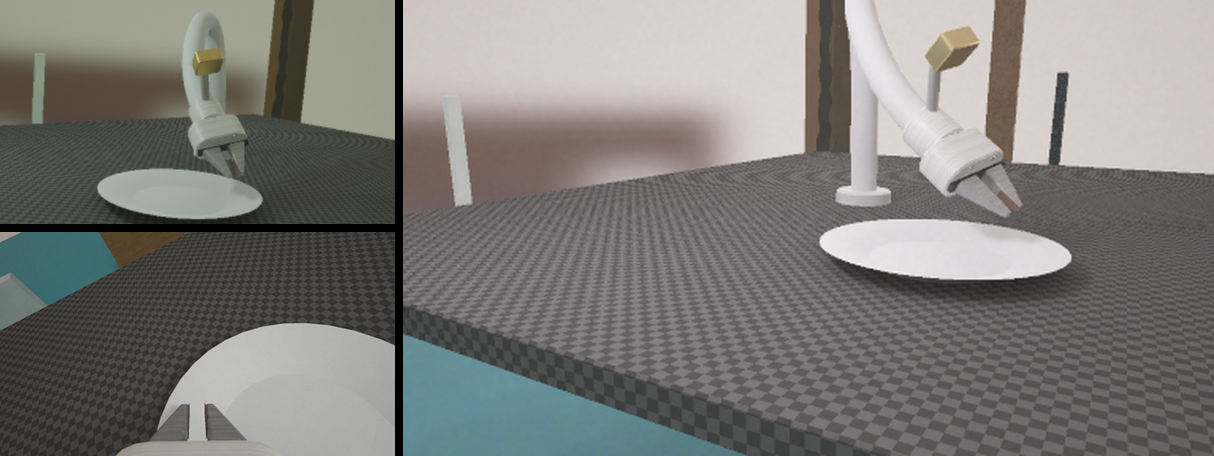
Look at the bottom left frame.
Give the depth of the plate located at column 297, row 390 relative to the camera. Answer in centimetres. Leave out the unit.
19.6

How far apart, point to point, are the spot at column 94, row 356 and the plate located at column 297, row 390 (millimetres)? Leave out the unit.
261

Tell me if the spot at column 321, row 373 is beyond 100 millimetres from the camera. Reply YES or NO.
YES

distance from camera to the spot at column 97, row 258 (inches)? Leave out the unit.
83.1

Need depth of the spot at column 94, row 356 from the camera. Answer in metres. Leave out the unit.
0.294

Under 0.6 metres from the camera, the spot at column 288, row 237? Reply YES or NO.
YES

